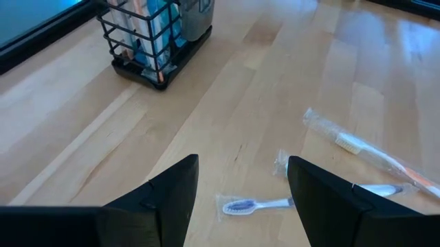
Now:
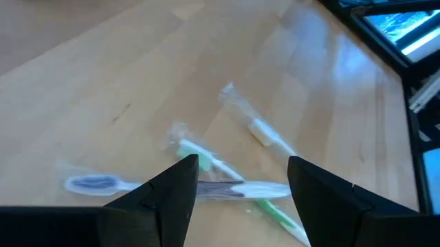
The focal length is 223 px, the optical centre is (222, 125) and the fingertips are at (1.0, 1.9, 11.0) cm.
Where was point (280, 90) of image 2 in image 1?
[354, 100]
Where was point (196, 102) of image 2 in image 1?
[286, 132]
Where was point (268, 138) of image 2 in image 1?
[356, 147]
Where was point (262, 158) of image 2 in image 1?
[357, 165]
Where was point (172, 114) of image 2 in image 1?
[273, 146]
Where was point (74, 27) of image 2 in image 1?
[190, 104]
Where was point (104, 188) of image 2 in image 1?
[248, 208]
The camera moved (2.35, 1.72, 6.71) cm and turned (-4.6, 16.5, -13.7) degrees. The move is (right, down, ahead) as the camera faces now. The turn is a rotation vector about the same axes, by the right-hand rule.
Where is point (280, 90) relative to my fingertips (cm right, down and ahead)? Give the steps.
Same point in image 1: (354, 100)
Lens distortion: small
With the camera's turn undone = (354, 100) rotated by (4.6, -16.5, 13.7) degrees = (283, 107)
Parallax in y = 107 − 90 = 17 px
Pixels from centre = 107 − 125 = -18 px
Depth = (focal length × move down − pixels from centre × move ahead) ÷ parallax = (223 × 1.72 − (-18) × 6.71) ÷ 17 = (383.56 − (-120.78)) ÷ 17 = 504.34 ÷ 17 = 29.7 cm
Right of the camera = (x − centre x) × depth ÷ focal length = (280 − 222) × 29.7 ÷ 223 = 7.7 cm
Down from the camera = (y − centre y) × depth ÷ focal length = (90 − 125) × 29.7 ÷ 223 = -4.7 cm
Offset = (right, down, depth) − fingertips = (7.7, -4.7, 29.7) − (1.0, 1.9, 11.0) = (6.7, -6.6, 18.7) cm
Would the fingertips close on that exact spot? no
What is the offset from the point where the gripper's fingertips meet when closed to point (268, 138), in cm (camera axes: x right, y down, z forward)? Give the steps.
Same point in image 1: (356, 147)
Lens distortion: small
With the camera's turn undone = (356, 147) rotated by (4.6, -16.5, 13.7) degrees = (274, 148)
Parallax in y = 148 − 138 = 10 px
Pixels from centre = 148 − 125 = 23 px
Depth = (focal length × move down − pixels from centre × move ahead) ÷ parallax = (223 × 1.72 − 23 × 6.71) ÷ 10 = (383.56 − 154.33) ÷ 10 = 229.23 ÷ 10 = 22.9 cm
Right of the camera = (x − centre x) × depth ÷ focal length = (268 − 222) × 22.9 ÷ 223 = 4.7 cm
Down from the camera = (y − centre y) × depth ÷ focal length = (138 − 125) × 22.9 ÷ 223 = 1.3 cm
Offset = (right, down, depth) − fingertips = (4.7, 1.3, 22.9) − (1.0, 1.9, 11.0) = (3.7, -0.6, 11.9) cm
Would the fingertips close on that exact spot? no
